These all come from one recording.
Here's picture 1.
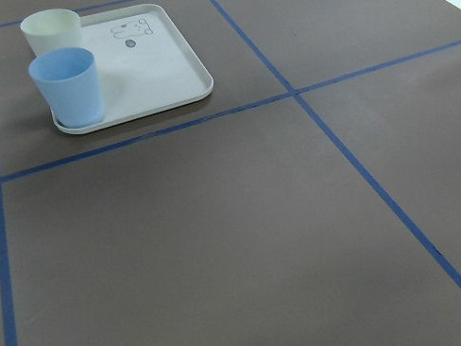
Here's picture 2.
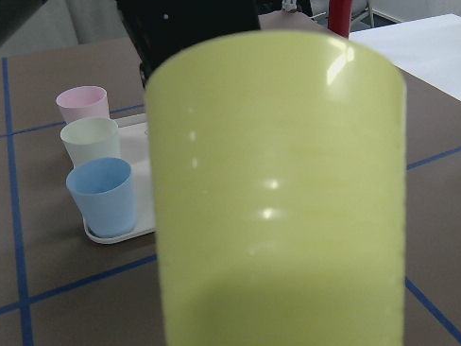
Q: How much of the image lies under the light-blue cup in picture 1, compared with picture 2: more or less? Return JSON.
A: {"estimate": "more"}
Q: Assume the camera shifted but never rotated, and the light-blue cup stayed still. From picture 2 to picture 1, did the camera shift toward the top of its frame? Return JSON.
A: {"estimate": "no"}
